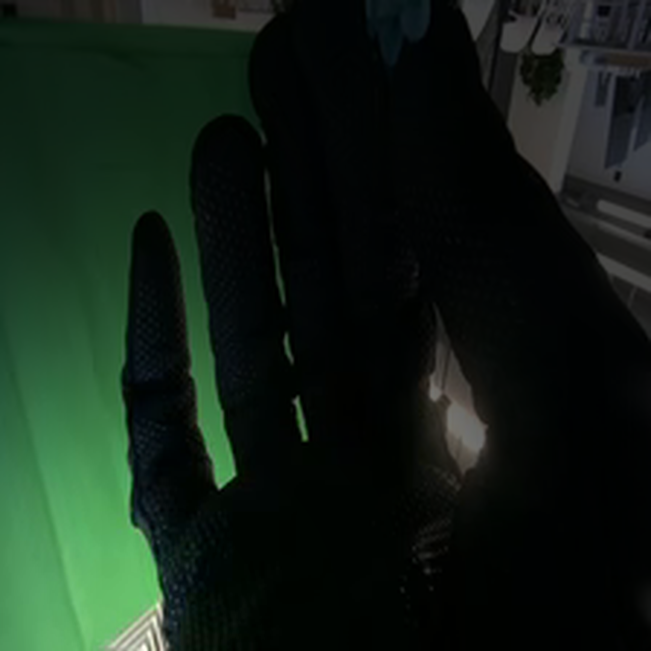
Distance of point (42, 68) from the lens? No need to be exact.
65cm.

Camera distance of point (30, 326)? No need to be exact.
72cm.

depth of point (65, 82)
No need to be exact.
68cm.

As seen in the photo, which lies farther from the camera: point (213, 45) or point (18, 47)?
Point (213, 45).

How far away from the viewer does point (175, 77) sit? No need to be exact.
79cm.

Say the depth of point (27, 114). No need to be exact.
65cm.

